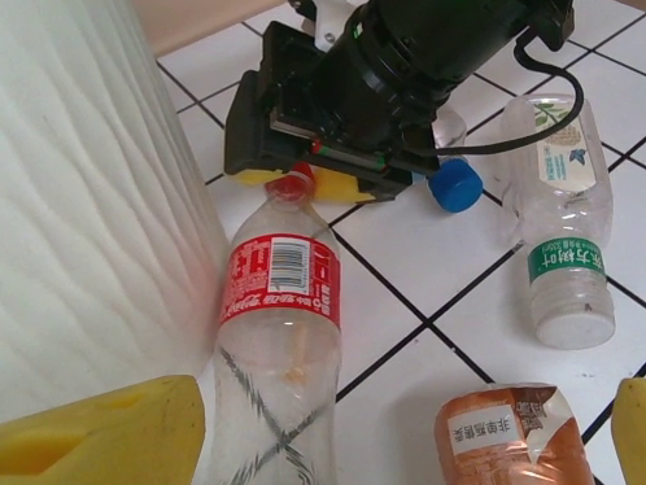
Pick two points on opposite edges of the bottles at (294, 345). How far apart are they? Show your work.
Physical span ≈ 6.1 cm
Edge pixels: (215, 347), (340, 345)
Span in the image = √((340 - 215)² + (347 - 345)²) = 125 px
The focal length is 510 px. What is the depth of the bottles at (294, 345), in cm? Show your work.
Depth = focal length · physical span / span in the image = 510 · 6.1 / 125 = 24.9 cm
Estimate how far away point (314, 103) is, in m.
0.254
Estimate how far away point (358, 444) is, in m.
0.257
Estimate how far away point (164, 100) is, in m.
0.234
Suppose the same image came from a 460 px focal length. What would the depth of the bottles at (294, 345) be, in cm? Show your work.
Depth = focal length · physical span / span in the image = 460 · 6.1 / 125 = 22.4 cm
